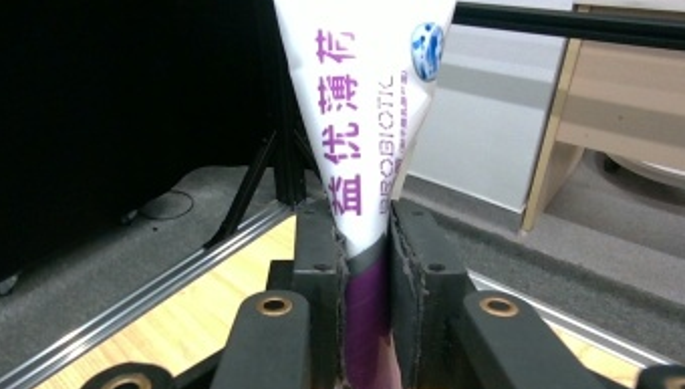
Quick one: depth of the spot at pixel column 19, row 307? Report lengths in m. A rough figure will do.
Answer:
1.21 m
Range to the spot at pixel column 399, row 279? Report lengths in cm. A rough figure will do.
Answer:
9 cm
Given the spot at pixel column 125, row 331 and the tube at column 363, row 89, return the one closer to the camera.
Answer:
The tube at column 363, row 89
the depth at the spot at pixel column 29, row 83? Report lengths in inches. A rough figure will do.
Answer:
41 in
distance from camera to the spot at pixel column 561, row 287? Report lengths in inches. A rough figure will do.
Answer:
48 in
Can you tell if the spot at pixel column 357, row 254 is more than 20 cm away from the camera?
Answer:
No
